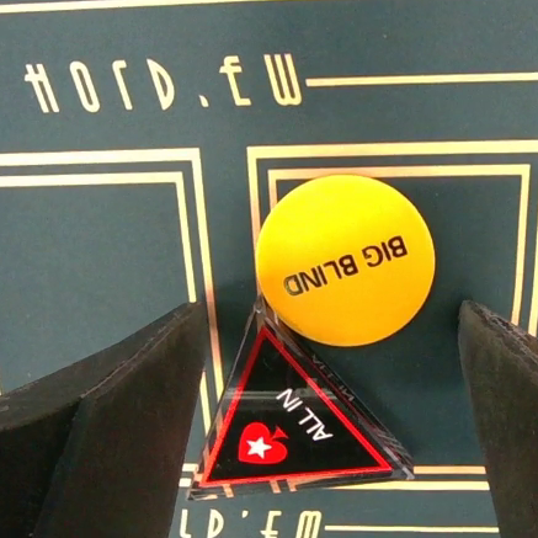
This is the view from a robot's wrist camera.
* **gripper lateral delta to the yellow disc:** right 5 millimeters
* **the yellow disc distance along gripper axis:** 16 millimeters
